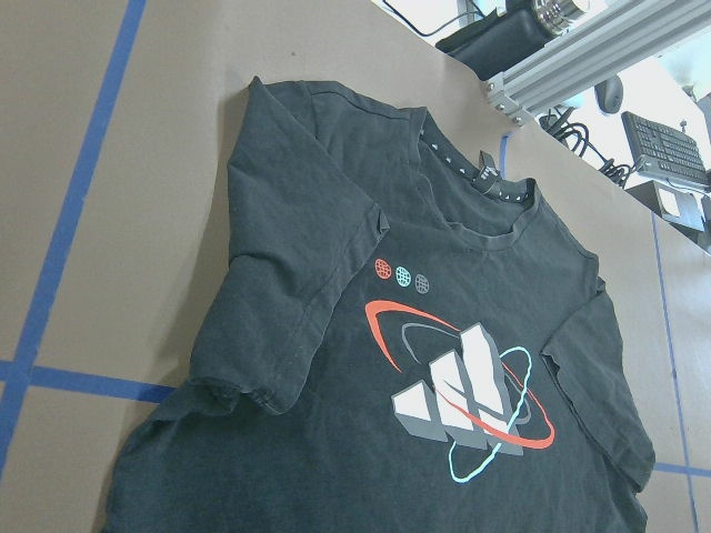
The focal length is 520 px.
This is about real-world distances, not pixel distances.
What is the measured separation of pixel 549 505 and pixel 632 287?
0.376 m

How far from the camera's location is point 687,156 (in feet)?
4.090

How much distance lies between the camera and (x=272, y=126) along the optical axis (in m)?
0.380

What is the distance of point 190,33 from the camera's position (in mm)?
370

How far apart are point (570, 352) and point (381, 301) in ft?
0.878

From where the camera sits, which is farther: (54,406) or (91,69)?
(91,69)

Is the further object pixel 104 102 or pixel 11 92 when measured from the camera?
pixel 104 102

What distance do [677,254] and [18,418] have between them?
0.945m

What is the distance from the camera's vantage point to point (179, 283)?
32.1 centimetres

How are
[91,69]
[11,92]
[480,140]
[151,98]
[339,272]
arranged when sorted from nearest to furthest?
[11,92] → [91,69] → [151,98] → [339,272] → [480,140]

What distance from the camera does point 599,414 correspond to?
0.561 metres

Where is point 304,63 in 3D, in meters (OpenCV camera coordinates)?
(-0.043, -0.174, 0.436)

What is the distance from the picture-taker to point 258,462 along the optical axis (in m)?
0.319

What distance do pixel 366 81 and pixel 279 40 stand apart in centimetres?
9.2

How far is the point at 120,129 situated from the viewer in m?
0.319

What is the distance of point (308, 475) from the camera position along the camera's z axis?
1.110ft

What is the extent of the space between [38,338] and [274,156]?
19.6 cm

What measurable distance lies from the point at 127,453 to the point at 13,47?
0.775 feet

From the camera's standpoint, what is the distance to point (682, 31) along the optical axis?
476mm

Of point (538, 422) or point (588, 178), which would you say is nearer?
point (538, 422)

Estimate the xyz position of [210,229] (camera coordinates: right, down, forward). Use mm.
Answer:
(-97, -27, 344)

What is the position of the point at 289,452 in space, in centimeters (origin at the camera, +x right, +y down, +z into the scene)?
(-4.3, 11.8, 33.4)

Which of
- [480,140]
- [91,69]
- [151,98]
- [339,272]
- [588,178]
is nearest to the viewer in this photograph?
[91,69]
